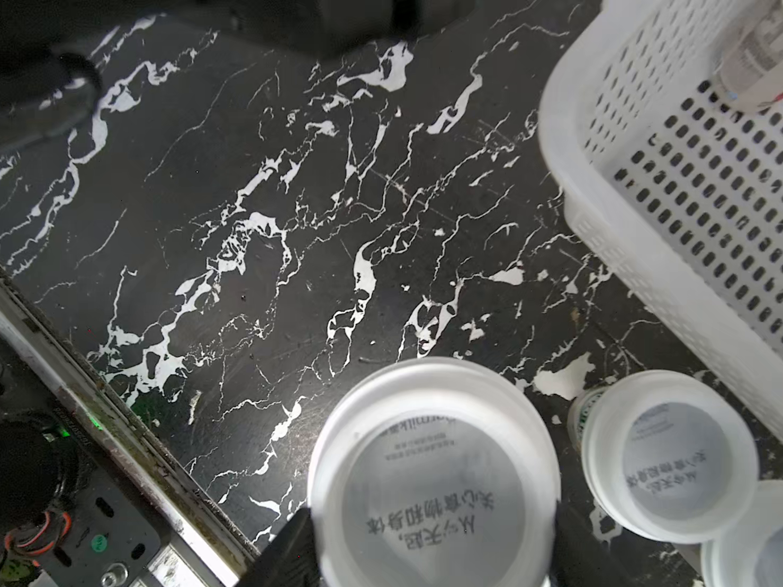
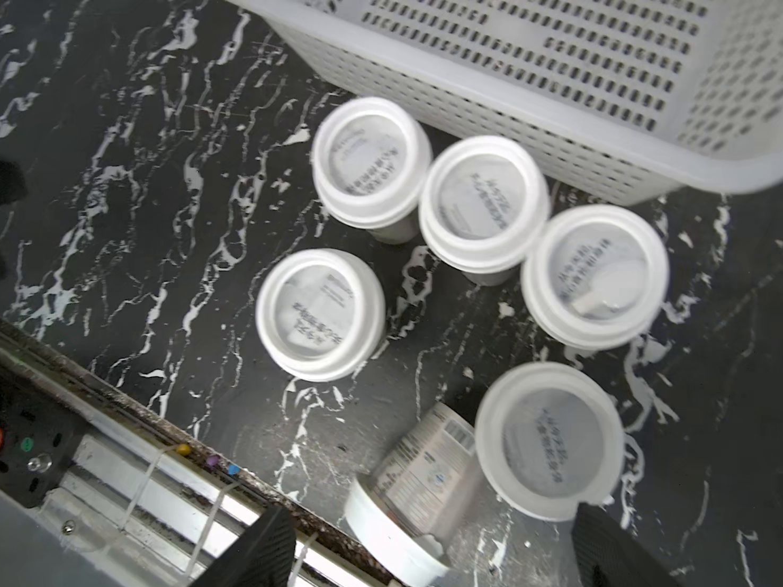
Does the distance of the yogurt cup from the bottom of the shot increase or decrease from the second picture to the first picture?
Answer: Decrease.
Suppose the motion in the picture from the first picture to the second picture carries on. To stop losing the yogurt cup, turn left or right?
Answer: Left.
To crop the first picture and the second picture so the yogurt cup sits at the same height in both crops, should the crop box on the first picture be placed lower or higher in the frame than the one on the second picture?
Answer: Lower.
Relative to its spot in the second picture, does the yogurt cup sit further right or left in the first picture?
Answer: Right.
